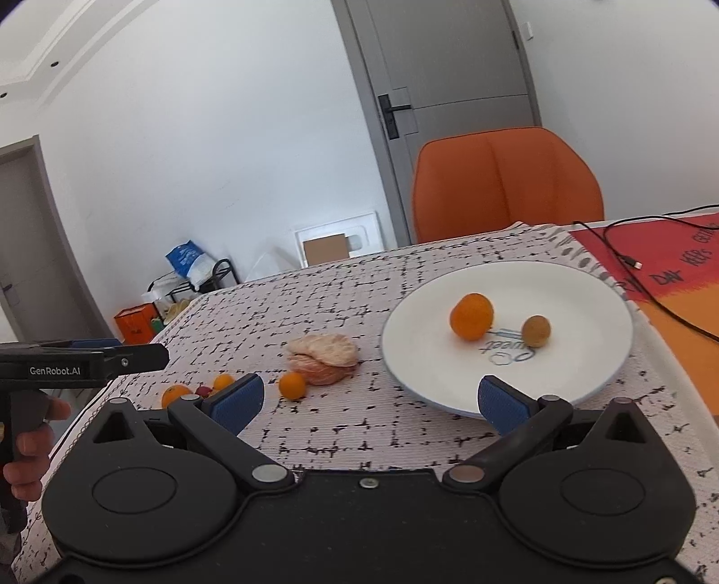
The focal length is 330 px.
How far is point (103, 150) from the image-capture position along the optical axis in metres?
1.651

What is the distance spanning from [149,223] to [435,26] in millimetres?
2103

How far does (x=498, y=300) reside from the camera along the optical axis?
12.38 inches

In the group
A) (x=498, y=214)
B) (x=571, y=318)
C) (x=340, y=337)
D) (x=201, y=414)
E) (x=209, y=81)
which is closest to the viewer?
(x=201, y=414)

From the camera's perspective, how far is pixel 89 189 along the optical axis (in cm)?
179.4

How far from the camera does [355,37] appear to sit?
51.28 inches

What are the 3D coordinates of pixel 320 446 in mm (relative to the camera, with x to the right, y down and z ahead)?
(-36, 111, 230)

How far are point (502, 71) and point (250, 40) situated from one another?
1333mm

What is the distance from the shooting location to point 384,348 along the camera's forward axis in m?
0.255

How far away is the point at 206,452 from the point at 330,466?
0.171 m

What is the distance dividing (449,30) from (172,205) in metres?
1.906

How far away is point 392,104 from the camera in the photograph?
1.461 m

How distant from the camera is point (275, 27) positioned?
1298 mm

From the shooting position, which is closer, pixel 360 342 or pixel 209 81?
pixel 360 342

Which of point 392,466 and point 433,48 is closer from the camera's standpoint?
point 392,466

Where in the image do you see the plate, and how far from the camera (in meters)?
(471, 316), 0.269 meters

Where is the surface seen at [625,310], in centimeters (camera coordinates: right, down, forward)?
(19.8, 1.0, 20.4)

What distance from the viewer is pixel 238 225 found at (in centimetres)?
185.0
